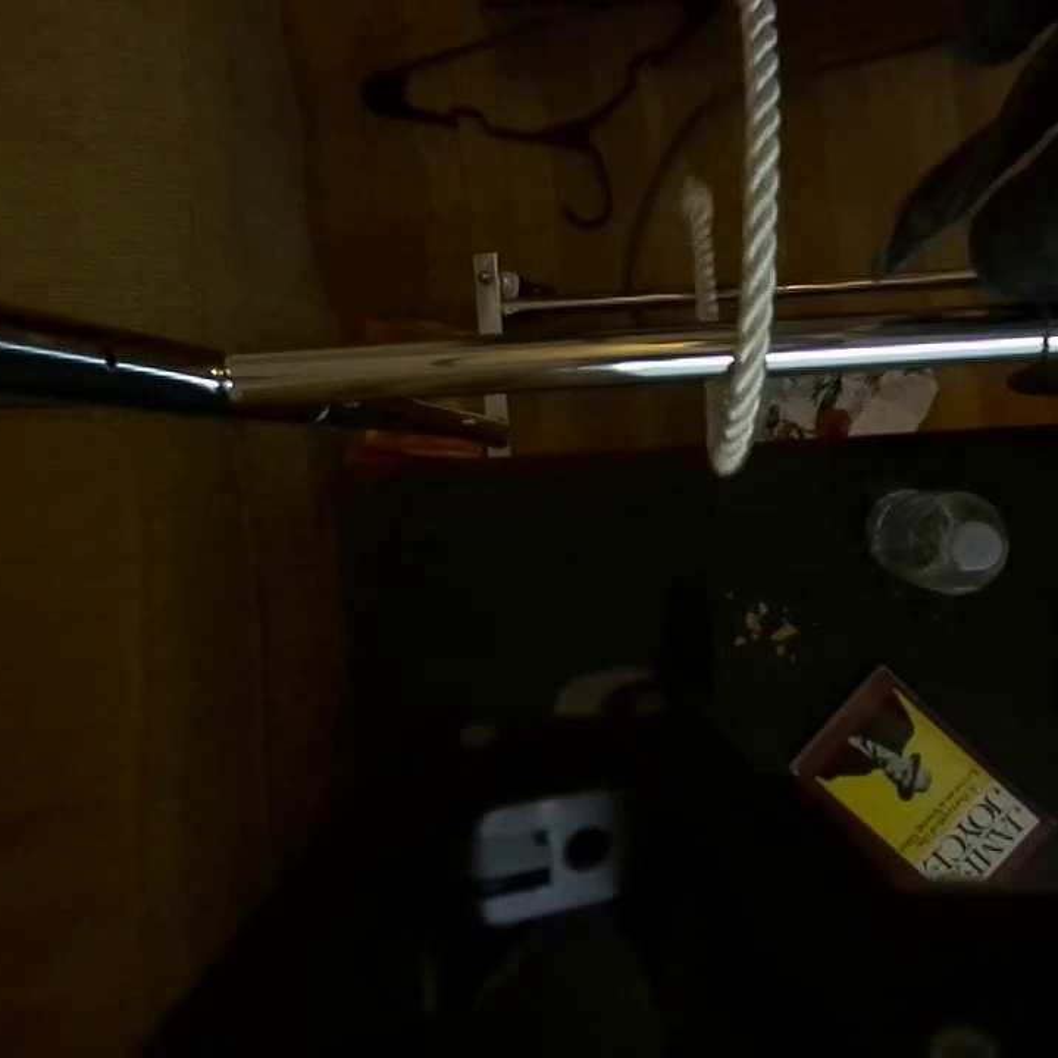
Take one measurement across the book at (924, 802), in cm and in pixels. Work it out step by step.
Actual size ≈ 18.6 cm
Opposite edges: (832, 717), (1001, 874)
Size in the image = √((1001 - 832)² + (874 - 717)²) = 231 px
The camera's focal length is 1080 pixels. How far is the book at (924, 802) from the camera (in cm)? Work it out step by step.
Depth = focal length · actual size / size in the image = 1080 · 18.6 / 231 = 87.0 cm
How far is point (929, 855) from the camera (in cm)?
85.6
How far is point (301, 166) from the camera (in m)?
1.128
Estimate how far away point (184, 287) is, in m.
0.786
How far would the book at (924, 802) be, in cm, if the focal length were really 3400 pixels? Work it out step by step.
Depth = focal length · actual size / size in the image = 3400 · 18.6 / 231 = 273.8 cm
